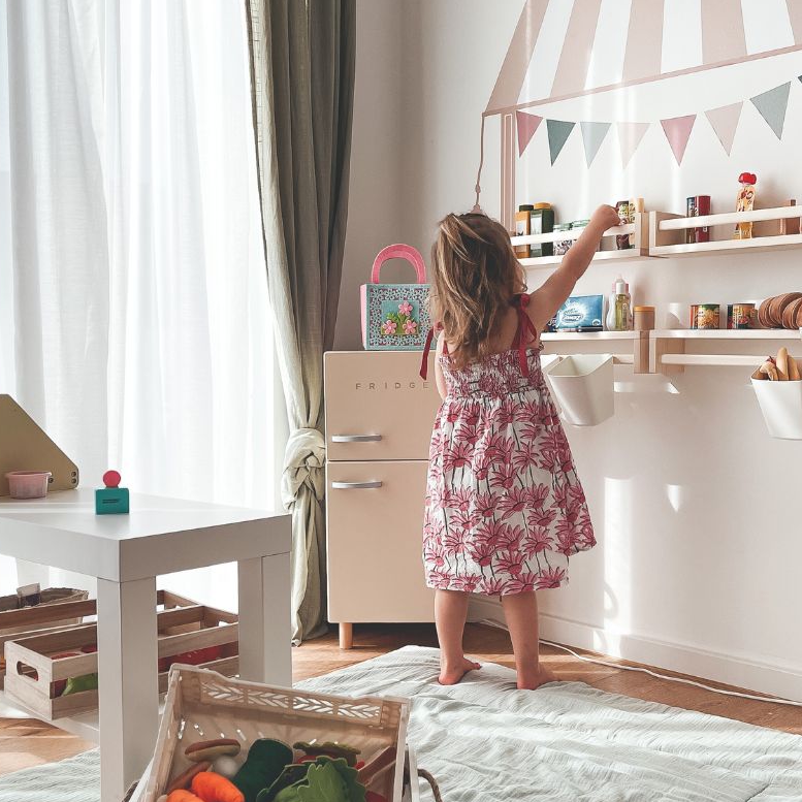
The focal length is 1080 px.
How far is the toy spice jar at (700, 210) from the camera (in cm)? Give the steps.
Edge pixels: (698, 195), (698, 243)
Real span ≈ 12.8 cm
Span in the image = 243 - 195 = 48 px
Depth = focal length × real span / span in the image = 1080 × 12.8 / 48 = 288.0 cm
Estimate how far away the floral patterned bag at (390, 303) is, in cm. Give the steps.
Edge pixels: (393, 244), (396, 350)
Real span ≈ 33.3 cm
Span in the image = √((396 - 393)² + (350 - 244)²) = 106 px
Depth = focal length × real span / span in the image = 1080 × 33.3 / 106 = 339.3 cm
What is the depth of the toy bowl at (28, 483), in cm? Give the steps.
Edge pixels: (6, 482), (52, 481)
Real span ≈ 8.8 cm
Span in the image = √((52 - 6)² + (482 - 481)²) = 46 px
Depth = focal length × real span / span in the image = 1080 × 8.8 / 46 = 206.6 cm
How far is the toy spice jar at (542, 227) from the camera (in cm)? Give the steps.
Edge pixels: (542, 202), (542, 256)
Real span ≈ 16.5 cm
Span in the image = 256 - 202 = 54 px
Depth = focal length × real span / span in the image = 1080 × 16.5 / 54 = 330.0 cm
